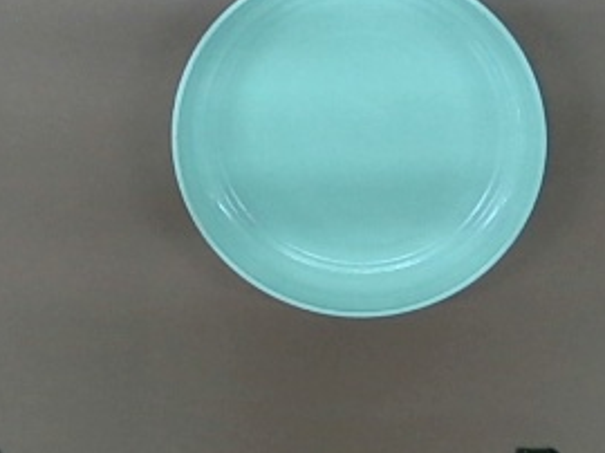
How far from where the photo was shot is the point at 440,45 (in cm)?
45.2

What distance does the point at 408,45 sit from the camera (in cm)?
45.4

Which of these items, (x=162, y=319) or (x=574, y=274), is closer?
(x=574, y=274)

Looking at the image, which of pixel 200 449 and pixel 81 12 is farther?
pixel 200 449

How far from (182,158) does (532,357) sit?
23.7cm

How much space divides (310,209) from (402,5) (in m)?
0.12

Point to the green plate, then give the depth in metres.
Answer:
(359, 137), 0.475 metres

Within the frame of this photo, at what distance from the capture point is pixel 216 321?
0.53 metres

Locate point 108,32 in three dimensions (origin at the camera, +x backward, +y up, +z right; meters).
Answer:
(-0.468, 0.106, -0.106)

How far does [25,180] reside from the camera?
1.657 ft

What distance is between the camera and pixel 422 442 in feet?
1.80

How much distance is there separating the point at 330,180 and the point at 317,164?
0.01 metres

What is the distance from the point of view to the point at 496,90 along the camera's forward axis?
455 mm

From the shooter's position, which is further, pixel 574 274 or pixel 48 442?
pixel 48 442

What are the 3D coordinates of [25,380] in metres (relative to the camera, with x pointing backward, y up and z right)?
(-0.556, -0.095, -0.173)

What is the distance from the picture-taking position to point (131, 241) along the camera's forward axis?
0.51m

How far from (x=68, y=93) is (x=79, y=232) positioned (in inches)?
3.29

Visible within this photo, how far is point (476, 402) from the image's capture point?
53.5 cm
